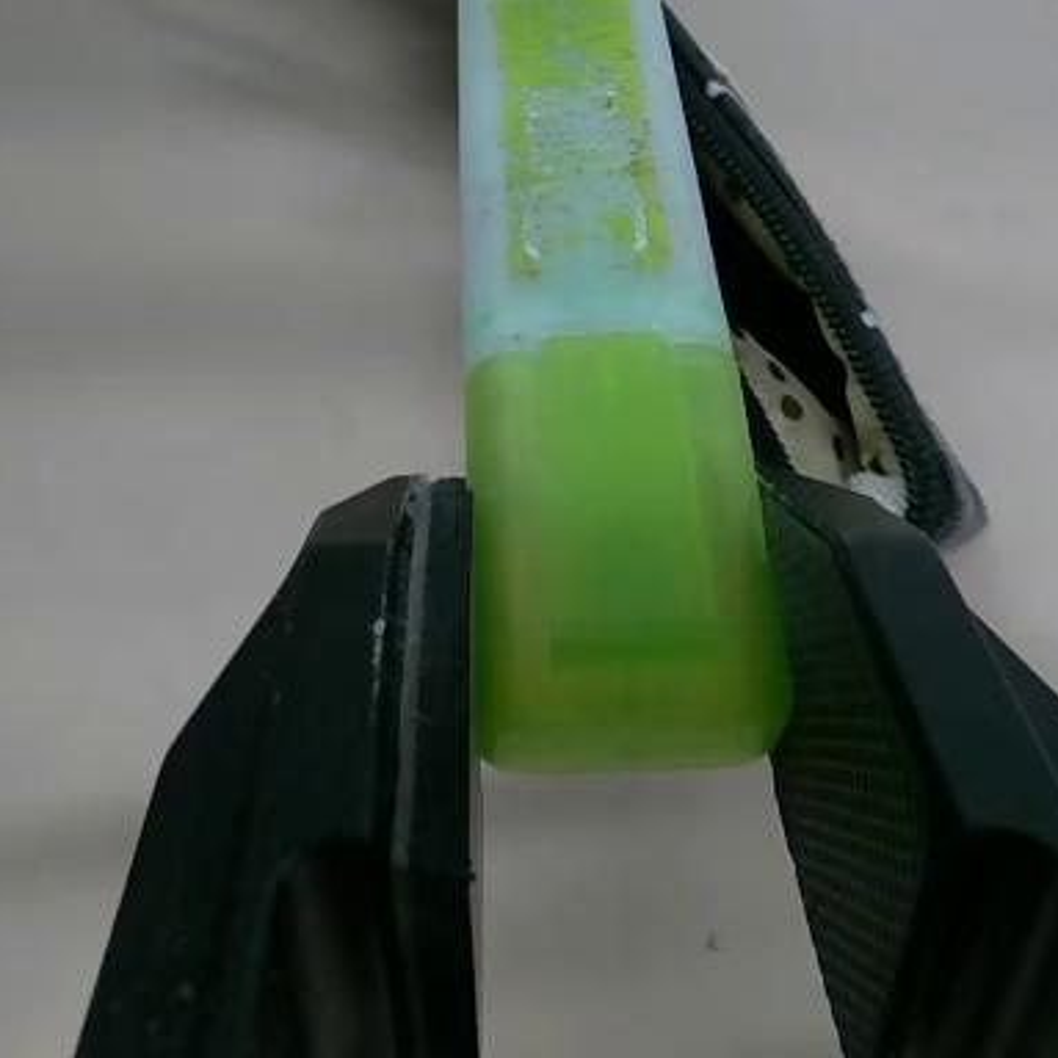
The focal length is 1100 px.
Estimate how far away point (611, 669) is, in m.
0.080
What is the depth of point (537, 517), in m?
0.087
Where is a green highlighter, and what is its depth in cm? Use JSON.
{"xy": [622, 587], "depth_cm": 8.2}
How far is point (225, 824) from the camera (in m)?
0.061
